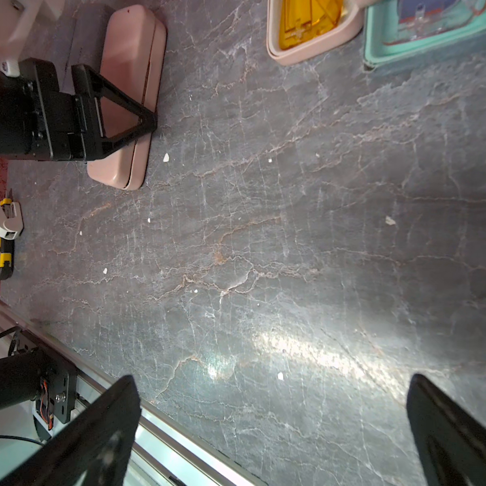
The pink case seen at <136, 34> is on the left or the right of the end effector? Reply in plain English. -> To reach the pink case seen at <136, 34>, the hand has to go left.
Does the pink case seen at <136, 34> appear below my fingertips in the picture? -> No.
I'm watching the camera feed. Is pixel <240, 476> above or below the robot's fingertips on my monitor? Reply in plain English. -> In the shot, pixel <240, 476> is below the robot's fingertips.
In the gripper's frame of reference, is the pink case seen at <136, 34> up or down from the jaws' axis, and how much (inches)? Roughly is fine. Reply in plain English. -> Measured in the wrist cam image, the pink case seen at <136, 34>'s vertical distance from the end effector's aim line is 5 in up.
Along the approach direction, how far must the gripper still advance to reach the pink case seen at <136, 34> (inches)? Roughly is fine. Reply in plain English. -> Only counting the approach direction, the pink case seen at <136, 34> is forward of the fingertip plane by 10 in.
